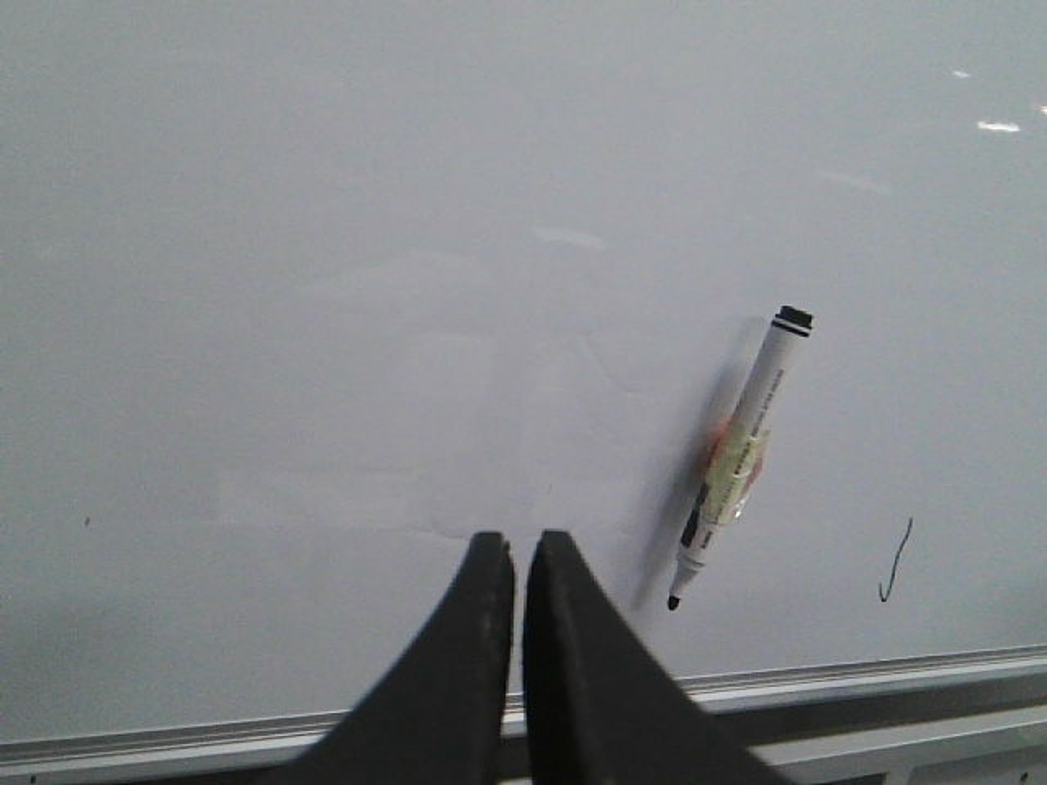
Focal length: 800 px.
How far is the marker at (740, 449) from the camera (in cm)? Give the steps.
Physical size ~ 12.1 cm
Edge pixels: (694, 574), (793, 307)
Apparent size = sqrt((793 - 694)**2 + (574 - 307)**2) = 285 px
Depth = focal length * physical size / apparent size = 800 * 12.1 / 285 = 34.0 cm
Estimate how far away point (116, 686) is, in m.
0.28
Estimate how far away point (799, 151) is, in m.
0.31
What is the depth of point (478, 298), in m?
0.28
